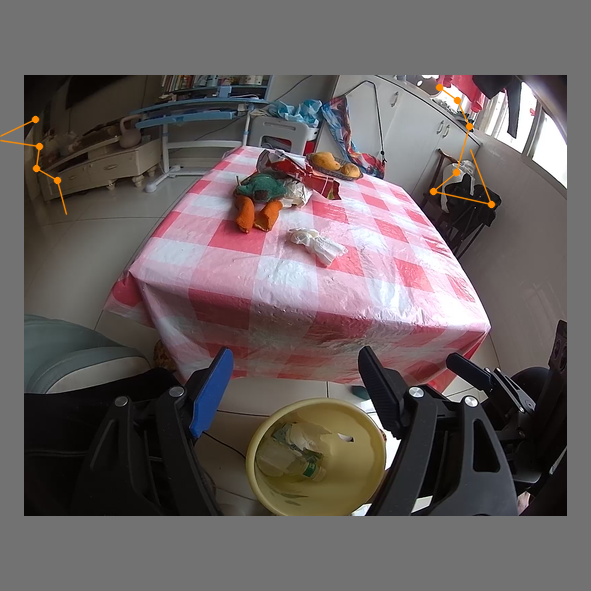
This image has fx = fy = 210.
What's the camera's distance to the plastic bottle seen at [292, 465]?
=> around 355mm
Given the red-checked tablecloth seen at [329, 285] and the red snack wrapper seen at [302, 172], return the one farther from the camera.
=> the red snack wrapper
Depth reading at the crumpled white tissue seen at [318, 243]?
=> around 211mm
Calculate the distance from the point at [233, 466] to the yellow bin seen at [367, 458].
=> around 318mm
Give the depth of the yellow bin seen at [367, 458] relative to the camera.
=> around 272mm
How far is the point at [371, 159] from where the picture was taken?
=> around 1048mm
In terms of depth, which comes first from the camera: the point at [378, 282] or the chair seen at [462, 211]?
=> the point at [378, 282]
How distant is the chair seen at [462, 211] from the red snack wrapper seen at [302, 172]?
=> around 1187mm
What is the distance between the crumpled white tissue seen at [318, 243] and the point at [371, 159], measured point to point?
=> around 1246mm
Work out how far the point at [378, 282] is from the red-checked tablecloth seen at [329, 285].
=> around 64mm
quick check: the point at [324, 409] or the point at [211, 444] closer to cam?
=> the point at [324, 409]
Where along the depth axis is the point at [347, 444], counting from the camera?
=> around 343mm
